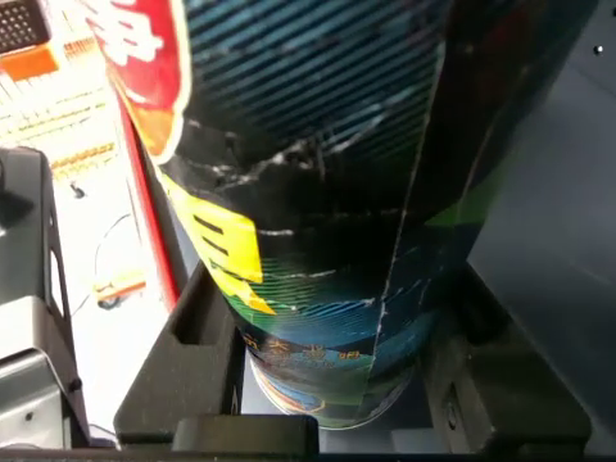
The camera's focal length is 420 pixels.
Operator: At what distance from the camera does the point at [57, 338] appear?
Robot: approx. 34.2 cm
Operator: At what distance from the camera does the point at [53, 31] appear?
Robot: approx. 60.3 cm
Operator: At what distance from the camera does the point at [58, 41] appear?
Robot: approx. 61.9 cm
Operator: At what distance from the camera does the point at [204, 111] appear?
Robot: approx. 4.3 cm
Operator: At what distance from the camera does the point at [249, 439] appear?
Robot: approx. 6.4 cm
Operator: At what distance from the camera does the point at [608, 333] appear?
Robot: approx. 19.5 cm
